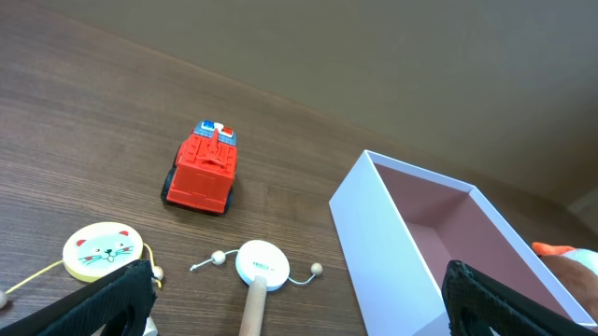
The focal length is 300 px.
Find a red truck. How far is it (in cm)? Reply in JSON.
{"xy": [200, 177], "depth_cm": 25.0}
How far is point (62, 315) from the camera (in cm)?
6.1
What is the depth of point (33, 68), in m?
0.357
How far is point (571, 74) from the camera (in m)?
0.634
